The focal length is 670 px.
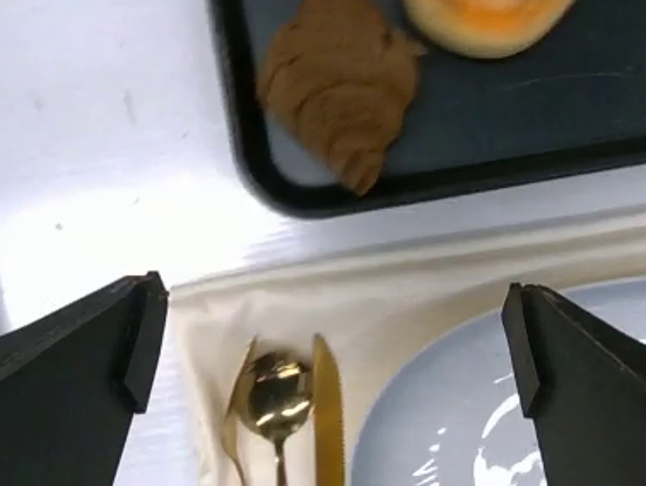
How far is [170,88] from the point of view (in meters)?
0.341

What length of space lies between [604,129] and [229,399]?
23.4cm

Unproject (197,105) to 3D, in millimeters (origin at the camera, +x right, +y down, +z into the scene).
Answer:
(-63, -70, 342)

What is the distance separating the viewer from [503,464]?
33.7 cm

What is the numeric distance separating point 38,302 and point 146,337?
22.0 cm

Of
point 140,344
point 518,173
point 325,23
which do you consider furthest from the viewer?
point 518,173

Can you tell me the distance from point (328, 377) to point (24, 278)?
16.0 centimetres

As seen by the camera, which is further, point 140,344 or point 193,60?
point 193,60

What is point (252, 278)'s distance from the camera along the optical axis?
0.339m

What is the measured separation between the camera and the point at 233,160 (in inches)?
12.62

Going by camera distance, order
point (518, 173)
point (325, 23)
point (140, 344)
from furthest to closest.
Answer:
point (518, 173) > point (325, 23) > point (140, 344)

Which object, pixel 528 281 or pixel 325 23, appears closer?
pixel 325 23

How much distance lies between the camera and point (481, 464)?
1.102 feet

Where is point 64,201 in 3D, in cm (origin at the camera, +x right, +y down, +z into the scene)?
(-12.9, -2.1, 34.3)

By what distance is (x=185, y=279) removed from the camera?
343mm

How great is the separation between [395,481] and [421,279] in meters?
0.098

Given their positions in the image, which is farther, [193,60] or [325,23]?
[193,60]

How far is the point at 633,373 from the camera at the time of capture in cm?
9.0

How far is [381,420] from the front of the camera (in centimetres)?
31.4

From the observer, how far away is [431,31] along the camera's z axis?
1.037ft

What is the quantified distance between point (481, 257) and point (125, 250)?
7.04 inches

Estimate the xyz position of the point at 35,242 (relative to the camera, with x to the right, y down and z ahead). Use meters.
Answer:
(-0.144, -0.001, 0.343)

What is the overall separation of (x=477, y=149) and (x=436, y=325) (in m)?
0.093
